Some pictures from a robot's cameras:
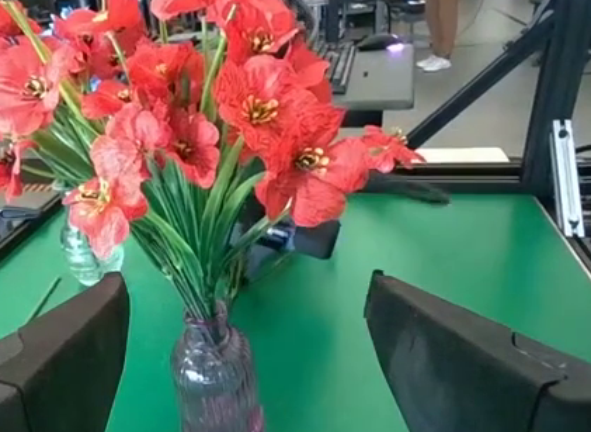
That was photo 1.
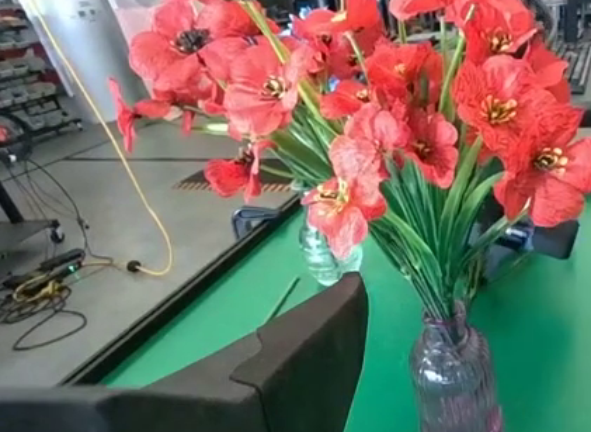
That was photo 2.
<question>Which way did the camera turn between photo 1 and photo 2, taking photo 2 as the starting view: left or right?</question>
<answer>right</answer>
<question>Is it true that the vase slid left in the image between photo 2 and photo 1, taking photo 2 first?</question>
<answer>yes</answer>
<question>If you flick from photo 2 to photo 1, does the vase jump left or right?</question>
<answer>left</answer>
